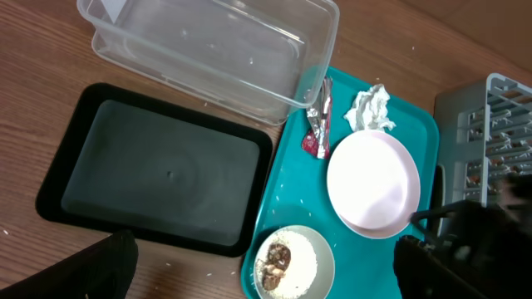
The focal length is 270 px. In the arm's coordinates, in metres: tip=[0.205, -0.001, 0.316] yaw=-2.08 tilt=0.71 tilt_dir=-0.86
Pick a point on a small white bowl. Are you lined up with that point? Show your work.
Small white bowl: at (322, 283)
Going straight down, the gripper lands at: (204, 214)
Offset right in the image ≈ 0.172 m
Offset up in the image ≈ -0.099 m
Image right, in the arm's axes = (cos(yaw), sin(yaw)) = (cos(-2.08), sin(-2.08)) = (-0.487, -0.873)
Image up, in the arm's axes = (-sin(yaw), cos(yaw)) = (0.873, -0.487)
Move = offset right × image right + offset up × image up = 0.172 × (-0.487, -0.873) + (-0.099) × (0.873, -0.487) = (-0.170, -0.102) m
Goal = tip + move = (0.205, -0.001) + (-0.170, -0.102) = (0.035, -0.103) m
Length of the move = √((-0.170)² + (-0.102)²) = 0.198 m
Lined up (within 0.02 m)? 0.198 ≥ 0.02, so no
